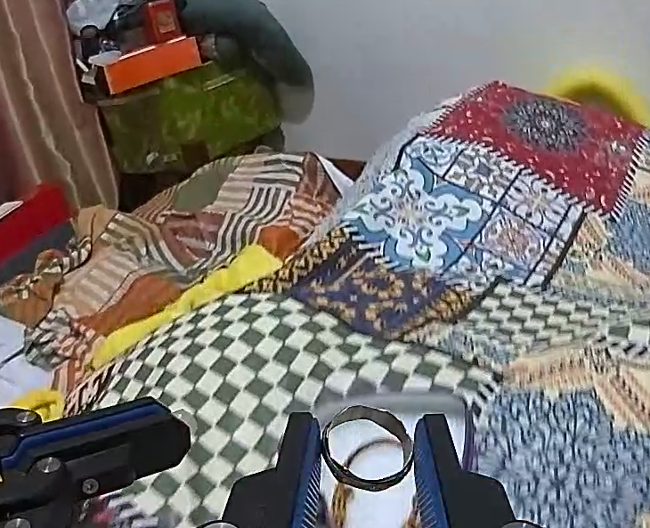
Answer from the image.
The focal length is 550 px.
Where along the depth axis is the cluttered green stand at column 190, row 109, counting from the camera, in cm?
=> 154.0 cm.
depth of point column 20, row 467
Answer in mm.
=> 134 mm.
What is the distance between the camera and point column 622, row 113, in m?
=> 1.203 m.
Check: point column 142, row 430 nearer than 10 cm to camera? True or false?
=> False.
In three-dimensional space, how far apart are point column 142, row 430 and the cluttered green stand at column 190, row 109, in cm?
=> 151.2 cm.
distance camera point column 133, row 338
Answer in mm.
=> 531 mm.
